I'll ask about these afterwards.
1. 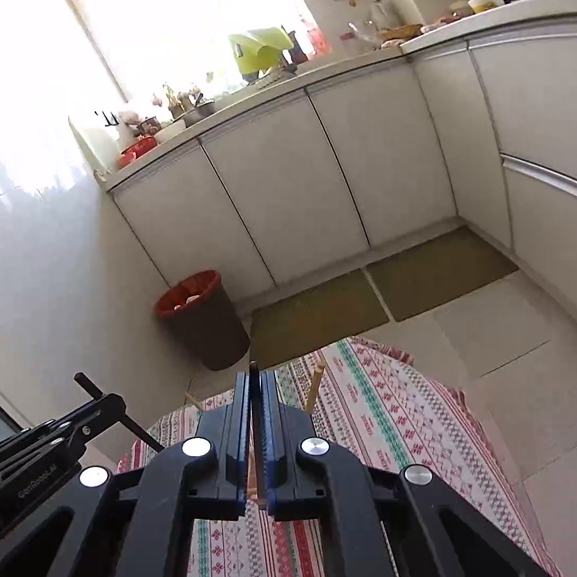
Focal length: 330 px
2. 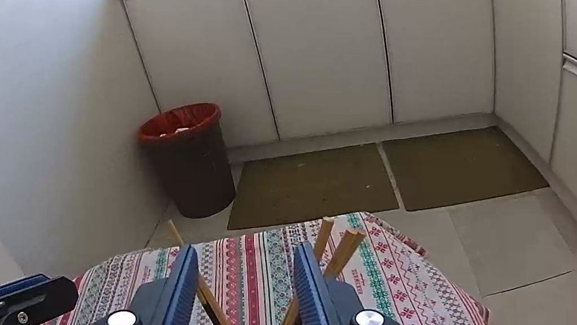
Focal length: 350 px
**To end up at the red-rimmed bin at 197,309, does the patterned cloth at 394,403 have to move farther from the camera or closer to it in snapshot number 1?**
farther

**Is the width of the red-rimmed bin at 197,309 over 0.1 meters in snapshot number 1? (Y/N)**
Y

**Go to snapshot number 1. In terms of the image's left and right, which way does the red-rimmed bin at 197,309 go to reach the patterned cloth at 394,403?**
right

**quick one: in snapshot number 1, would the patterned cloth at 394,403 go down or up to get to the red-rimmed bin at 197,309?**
up

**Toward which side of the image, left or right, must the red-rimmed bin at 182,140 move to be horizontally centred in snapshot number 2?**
right

